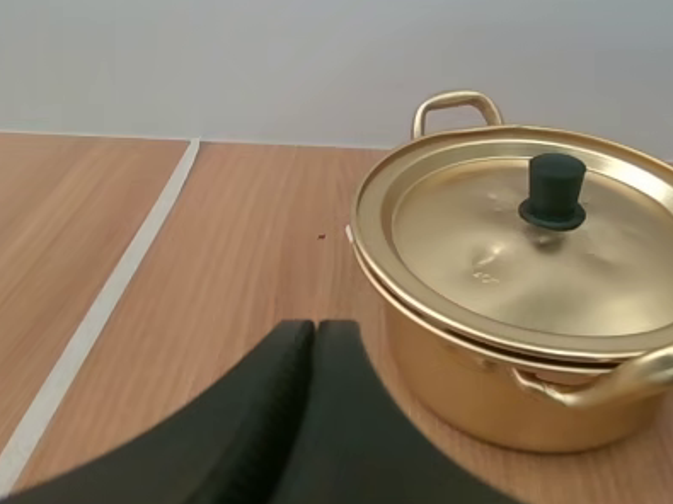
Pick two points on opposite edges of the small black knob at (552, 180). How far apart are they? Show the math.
Actual span ≈ 3.1 cm
Edge pixels: (552, 154), (552, 229)
Span in the image = 229 - 154 = 75 px
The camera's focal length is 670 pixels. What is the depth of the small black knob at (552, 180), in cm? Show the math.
Distance = focal length × actual span / span in the image = 670 × 3.1 / 75 = 27.7 cm
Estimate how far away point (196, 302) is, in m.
0.34
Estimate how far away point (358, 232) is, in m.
0.27
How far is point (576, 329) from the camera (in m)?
0.23
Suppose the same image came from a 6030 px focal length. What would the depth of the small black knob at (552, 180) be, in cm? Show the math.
Distance = focal length × actual span / span in the image = 6030 × 3.1 / 75 = 249.2 cm
